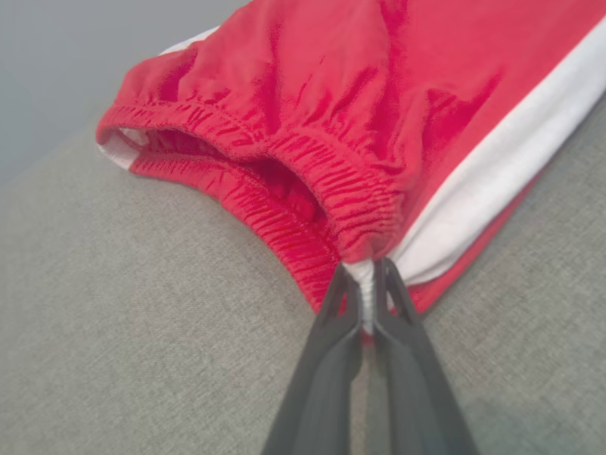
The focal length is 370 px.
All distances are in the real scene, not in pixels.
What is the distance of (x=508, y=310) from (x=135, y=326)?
13.8 centimetres

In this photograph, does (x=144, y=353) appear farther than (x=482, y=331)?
Yes

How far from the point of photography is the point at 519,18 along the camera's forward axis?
0.159m

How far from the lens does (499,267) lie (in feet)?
0.394

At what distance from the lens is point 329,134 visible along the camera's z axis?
0.438 ft

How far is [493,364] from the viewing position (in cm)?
10.7

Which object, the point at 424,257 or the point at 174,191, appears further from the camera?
the point at 174,191

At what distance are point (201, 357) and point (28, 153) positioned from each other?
49.0cm

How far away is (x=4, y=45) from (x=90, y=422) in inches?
18.00

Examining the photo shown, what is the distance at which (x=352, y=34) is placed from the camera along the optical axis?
0.539 feet

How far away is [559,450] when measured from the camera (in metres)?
0.092

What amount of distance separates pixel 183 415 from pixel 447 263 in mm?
100

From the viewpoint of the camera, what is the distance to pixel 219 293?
0.153 m

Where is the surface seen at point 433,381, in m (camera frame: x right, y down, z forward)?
(0.023, 0.027, 0.064)

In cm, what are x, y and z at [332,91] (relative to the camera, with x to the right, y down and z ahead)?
(1.2, -5.4, 14.8)

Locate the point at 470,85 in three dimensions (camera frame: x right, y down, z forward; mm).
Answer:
(68, -59, 144)

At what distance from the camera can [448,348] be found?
0.114 m

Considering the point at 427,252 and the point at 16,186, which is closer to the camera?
the point at 427,252

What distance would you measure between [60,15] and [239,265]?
0.448m

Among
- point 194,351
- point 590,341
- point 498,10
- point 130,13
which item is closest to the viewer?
point 590,341

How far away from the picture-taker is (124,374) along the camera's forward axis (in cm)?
14.9

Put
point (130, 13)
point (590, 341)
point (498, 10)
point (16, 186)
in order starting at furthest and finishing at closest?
1. point (130, 13)
2. point (16, 186)
3. point (498, 10)
4. point (590, 341)

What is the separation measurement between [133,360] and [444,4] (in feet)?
0.714
